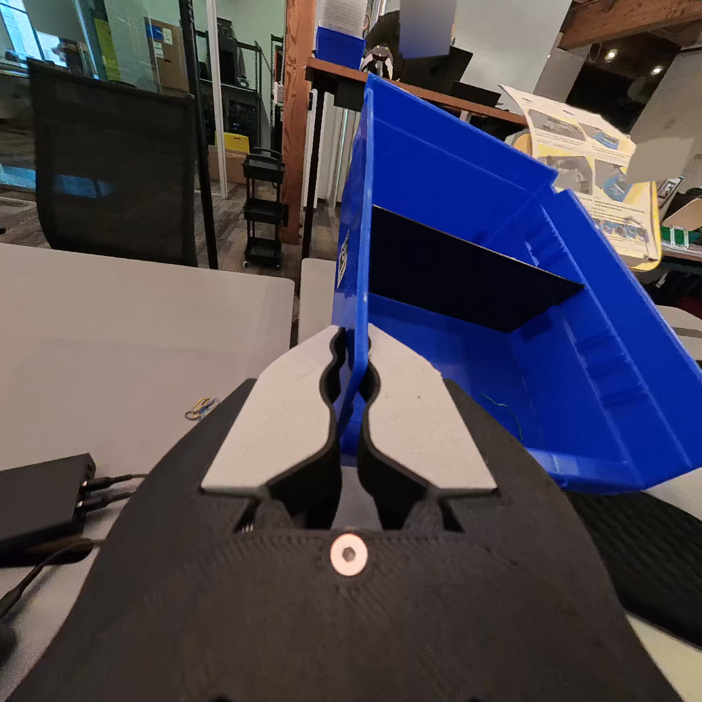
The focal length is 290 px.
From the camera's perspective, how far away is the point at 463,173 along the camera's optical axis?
29.7 centimetres

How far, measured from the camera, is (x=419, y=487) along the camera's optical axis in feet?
0.21

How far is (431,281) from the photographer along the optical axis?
0.796ft

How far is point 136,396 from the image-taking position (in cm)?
38.6

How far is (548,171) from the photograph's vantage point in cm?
29.2

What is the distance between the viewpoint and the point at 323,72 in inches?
52.67

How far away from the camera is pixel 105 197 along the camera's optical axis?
31.91 inches

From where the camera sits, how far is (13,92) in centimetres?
404.1

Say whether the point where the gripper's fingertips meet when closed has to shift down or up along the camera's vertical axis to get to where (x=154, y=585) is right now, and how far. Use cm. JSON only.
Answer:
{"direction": "down", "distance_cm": 4.7}

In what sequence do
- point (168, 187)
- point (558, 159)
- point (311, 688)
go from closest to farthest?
point (311, 688)
point (558, 159)
point (168, 187)

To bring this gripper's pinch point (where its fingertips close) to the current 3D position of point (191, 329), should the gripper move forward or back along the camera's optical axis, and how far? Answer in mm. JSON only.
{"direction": "forward", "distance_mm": 373}

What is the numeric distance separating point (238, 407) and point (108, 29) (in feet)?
22.47

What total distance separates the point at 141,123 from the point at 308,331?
770 millimetres

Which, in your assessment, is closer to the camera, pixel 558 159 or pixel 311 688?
pixel 311 688

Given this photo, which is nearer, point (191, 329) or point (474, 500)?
point (474, 500)

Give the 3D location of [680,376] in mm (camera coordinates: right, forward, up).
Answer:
(198, 177, -15)

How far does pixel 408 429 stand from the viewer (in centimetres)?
7.6

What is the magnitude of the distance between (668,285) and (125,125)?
4059mm

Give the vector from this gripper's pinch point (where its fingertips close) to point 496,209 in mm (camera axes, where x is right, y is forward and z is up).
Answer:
(159, 180, 144)

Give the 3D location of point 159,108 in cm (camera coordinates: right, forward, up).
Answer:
(-47.9, 73.8, 60.8)

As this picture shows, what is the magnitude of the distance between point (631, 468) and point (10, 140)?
20.692 ft

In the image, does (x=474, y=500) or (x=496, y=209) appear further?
(x=496, y=209)

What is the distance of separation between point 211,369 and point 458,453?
449 millimetres

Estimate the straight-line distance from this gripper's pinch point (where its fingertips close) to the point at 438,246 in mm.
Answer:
117

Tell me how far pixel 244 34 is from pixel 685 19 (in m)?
6.33

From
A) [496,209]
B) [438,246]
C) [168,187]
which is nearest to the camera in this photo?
[438,246]

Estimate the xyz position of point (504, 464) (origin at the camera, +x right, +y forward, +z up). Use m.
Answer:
(0.035, 0.068, -0.026)
